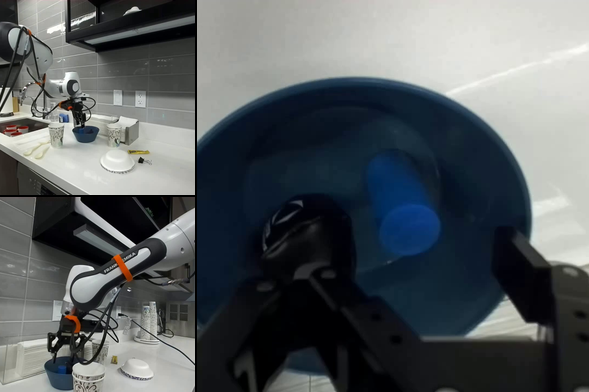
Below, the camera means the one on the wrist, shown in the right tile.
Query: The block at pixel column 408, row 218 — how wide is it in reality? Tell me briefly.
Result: Approximately 0.028 m.
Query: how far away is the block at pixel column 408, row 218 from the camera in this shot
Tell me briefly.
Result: It's about 0.189 m away.
